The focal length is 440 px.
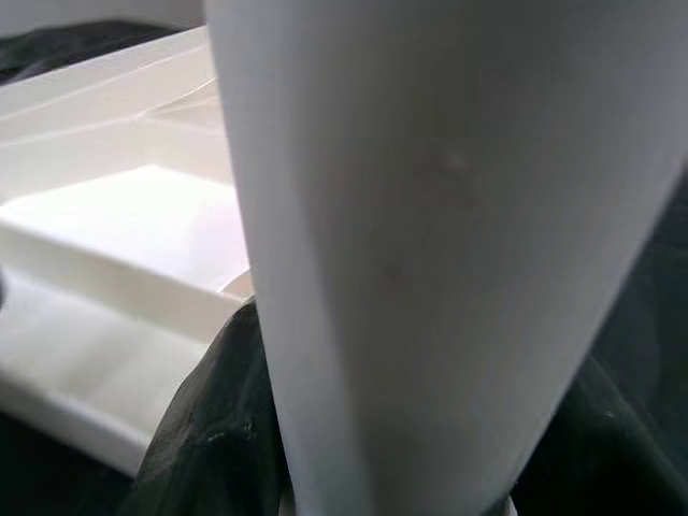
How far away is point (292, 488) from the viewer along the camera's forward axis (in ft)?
0.214

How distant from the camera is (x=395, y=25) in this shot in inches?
1.73

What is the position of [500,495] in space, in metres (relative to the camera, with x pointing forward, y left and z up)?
(0.062, -0.023, -0.035)

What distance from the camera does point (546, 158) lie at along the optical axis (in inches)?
1.94

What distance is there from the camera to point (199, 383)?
6.2 centimetres

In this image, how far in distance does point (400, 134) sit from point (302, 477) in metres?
0.051

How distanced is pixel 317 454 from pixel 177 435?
1.9 centimetres

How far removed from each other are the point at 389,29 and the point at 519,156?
0.020 meters

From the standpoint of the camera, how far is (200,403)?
0.059m

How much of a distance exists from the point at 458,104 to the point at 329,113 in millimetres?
15

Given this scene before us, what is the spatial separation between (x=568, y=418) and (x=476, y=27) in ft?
0.169

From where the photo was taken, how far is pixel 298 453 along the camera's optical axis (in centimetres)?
6.3

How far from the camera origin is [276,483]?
0.206ft

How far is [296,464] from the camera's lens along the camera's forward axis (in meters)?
0.064

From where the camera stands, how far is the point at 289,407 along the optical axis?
2.42 inches

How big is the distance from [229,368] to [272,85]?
0.039m

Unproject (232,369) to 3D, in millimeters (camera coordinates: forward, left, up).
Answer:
(63, 16, -17)

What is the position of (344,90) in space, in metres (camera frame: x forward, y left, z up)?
(0.049, 0.000, 0.018)
